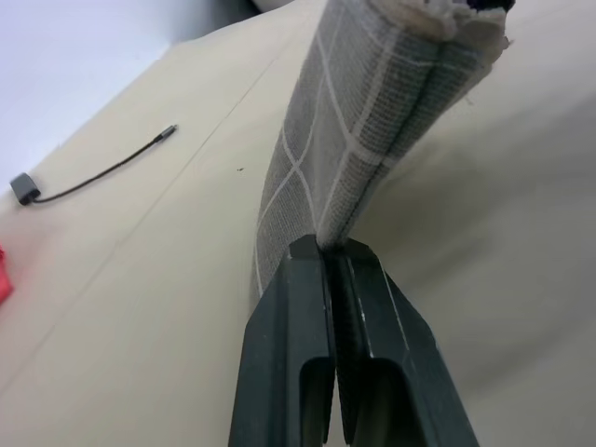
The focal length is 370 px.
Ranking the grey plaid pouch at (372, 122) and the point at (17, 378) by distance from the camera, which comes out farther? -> point at (17, 378)
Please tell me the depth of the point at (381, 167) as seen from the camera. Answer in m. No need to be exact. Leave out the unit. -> 0.06
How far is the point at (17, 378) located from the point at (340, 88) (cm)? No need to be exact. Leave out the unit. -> 27
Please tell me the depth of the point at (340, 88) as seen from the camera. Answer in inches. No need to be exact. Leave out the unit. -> 3
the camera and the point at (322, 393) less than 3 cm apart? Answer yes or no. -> No
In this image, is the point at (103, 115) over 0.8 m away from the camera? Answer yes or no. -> No
